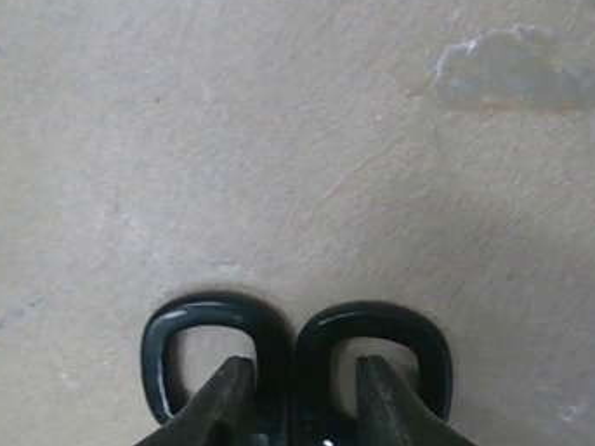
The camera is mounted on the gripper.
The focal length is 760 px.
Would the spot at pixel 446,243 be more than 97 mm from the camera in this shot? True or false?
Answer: true
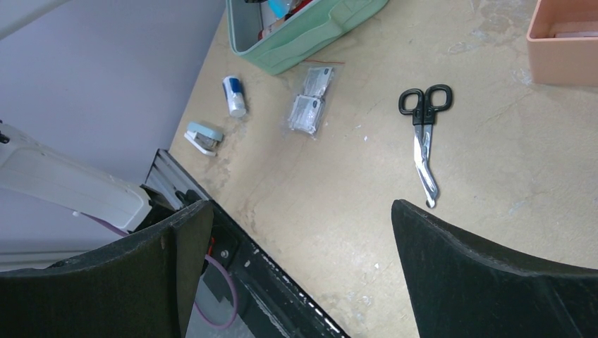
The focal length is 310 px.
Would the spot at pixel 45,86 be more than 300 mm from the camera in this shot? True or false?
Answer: true
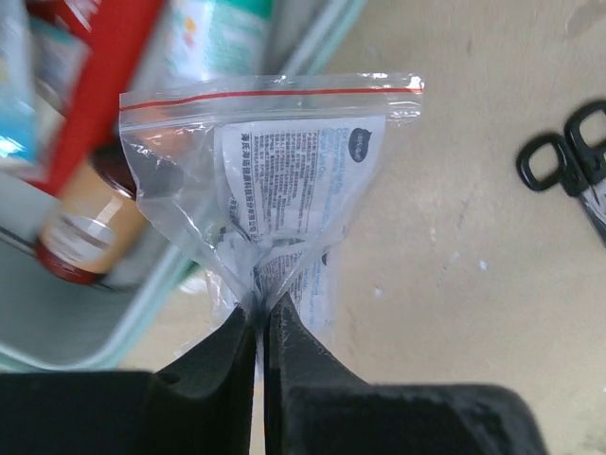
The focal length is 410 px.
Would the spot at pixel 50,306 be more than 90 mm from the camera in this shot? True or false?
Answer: true
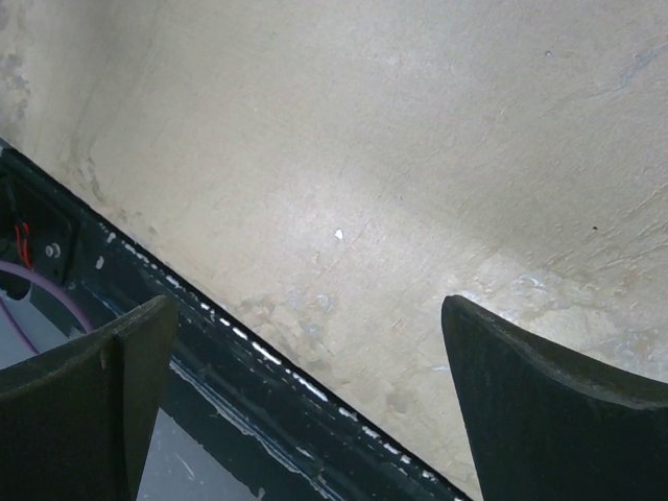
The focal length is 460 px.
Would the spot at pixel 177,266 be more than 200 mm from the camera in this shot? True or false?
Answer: true
